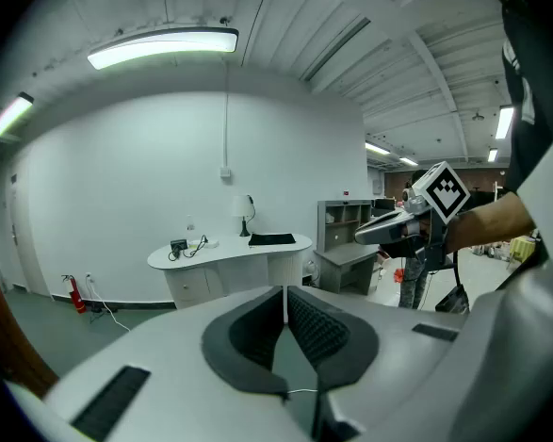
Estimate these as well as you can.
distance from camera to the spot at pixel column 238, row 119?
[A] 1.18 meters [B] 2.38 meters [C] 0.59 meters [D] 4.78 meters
[A] 1.18 meters
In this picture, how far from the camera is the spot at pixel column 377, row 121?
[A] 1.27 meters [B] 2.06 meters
[B] 2.06 meters
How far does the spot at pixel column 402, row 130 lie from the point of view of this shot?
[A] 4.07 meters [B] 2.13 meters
[B] 2.13 meters
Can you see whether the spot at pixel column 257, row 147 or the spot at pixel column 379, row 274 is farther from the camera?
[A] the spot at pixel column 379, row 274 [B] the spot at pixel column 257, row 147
[A] the spot at pixel column 379, row 274
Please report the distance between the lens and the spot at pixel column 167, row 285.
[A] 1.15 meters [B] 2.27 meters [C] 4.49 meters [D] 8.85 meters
[A] 1.15 meters
